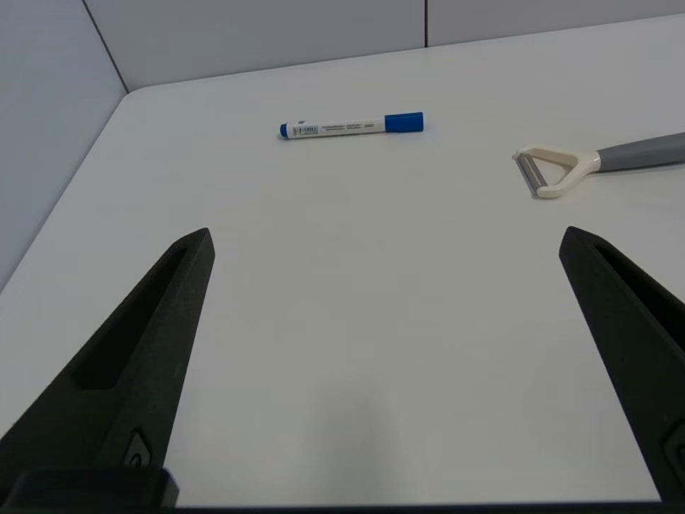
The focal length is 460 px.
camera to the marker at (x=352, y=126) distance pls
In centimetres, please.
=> 46.7 cm
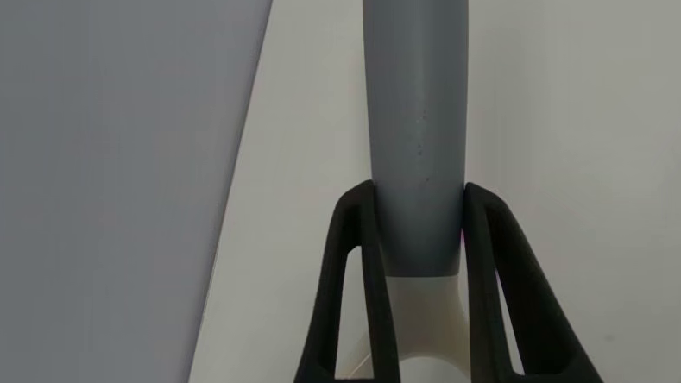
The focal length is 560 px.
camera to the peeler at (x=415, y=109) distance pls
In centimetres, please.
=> 11.7 cm
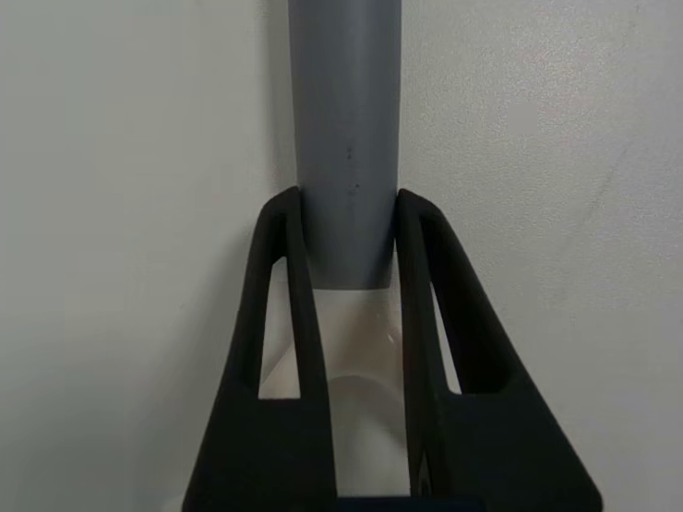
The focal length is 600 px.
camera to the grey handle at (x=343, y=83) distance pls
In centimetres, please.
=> 11.5 cm
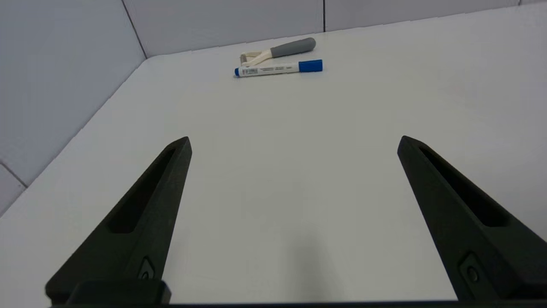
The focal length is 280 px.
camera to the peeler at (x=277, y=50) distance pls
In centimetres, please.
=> 51.2 cm
